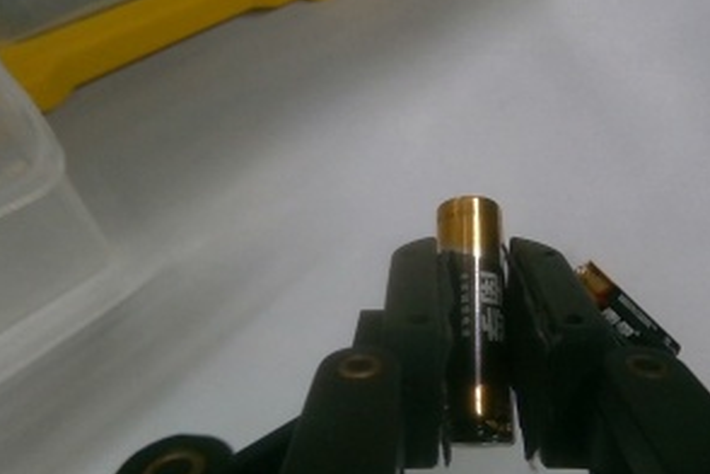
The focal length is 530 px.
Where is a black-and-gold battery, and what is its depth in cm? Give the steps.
Location: (481, 409)
Edge pixels: (468, 196), (481, 443)
Size in pixels = sqrt((481 - 468)^2 + (443 - 196)^2) = 247 px
Physical size: about 4.2 cm
Distance = focal length * physical size / size in pixels = 530 * 4.2 / 247 = 9.0 cm
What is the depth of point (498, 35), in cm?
26.7
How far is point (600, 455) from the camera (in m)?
0.07
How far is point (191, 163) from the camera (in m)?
0.20
